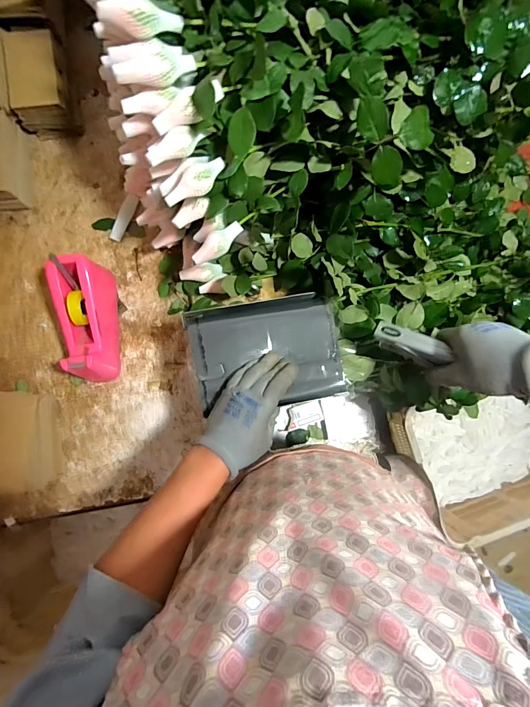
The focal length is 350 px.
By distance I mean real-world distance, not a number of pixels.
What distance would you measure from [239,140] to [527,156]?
0.70 meters

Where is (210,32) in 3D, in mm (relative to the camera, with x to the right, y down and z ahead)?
(-59, -348, 381)

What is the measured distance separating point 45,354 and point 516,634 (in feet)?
2.29

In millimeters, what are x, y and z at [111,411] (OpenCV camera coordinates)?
(-272, 102, 622)

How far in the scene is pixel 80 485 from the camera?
600 millimetres

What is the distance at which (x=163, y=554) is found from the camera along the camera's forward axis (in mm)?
369

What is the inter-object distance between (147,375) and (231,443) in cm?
28.5

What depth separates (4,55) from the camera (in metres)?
0.58

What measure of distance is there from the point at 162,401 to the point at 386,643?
1.678 feet

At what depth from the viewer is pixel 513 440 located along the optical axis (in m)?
1.35

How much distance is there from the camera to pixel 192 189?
41.7 centimetres

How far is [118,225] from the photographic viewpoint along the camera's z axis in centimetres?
65.0

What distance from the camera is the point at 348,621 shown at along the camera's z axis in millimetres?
206

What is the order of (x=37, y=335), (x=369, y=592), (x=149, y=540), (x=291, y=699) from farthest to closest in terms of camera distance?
1. (x=37, y=335)
2. (x=149, y=540)
3. (x=369, y=592)
4. (x=291, y=699)

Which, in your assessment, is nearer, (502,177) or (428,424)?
(502,177)

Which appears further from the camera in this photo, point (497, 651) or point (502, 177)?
point (502, 177)

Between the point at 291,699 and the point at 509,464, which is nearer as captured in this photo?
the point at 291,699

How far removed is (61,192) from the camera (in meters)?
0.66

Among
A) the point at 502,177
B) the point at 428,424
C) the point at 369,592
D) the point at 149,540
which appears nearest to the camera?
the point at 369,592

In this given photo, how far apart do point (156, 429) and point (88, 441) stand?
0.385 ft

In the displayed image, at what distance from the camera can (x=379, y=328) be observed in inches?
17.75

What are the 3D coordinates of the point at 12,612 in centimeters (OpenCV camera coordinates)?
(-74.4, 76.3, 103.4)

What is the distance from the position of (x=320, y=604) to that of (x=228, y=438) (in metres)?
0.22
